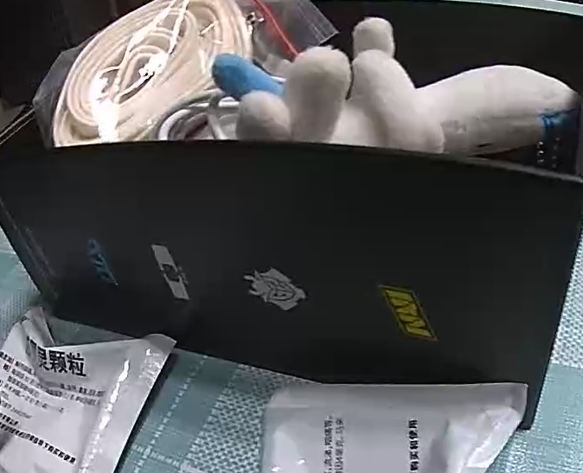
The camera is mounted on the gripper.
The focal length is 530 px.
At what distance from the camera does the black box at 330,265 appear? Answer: roughly 4.4 inches
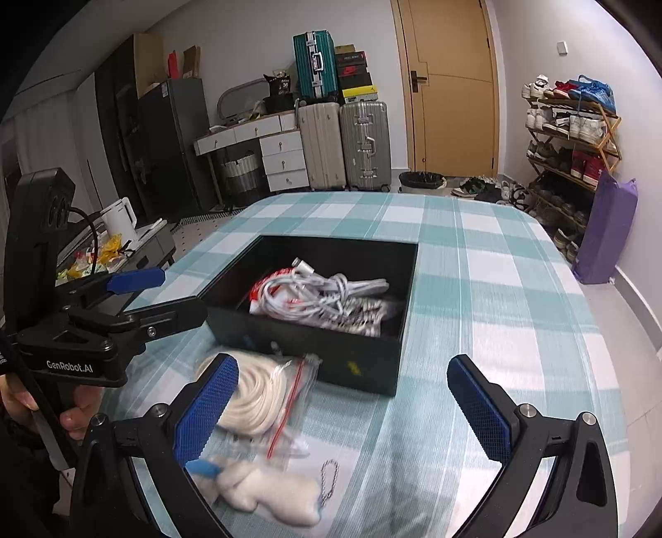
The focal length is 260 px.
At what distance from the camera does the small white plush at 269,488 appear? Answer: roughly 4.7 inches
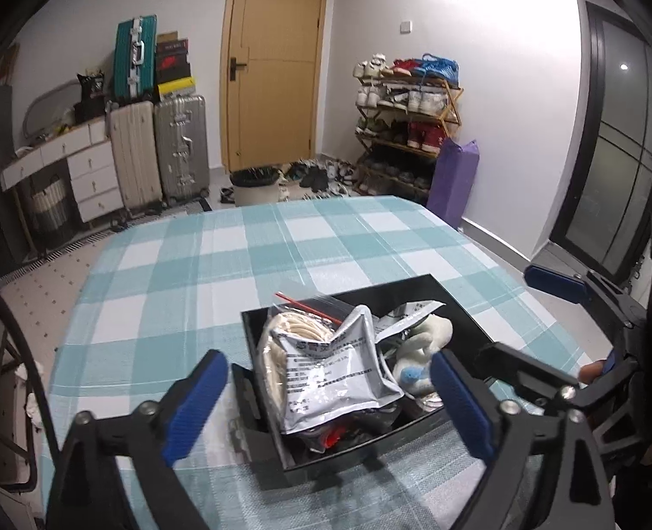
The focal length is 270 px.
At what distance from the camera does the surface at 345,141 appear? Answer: roughly 87.1 inches
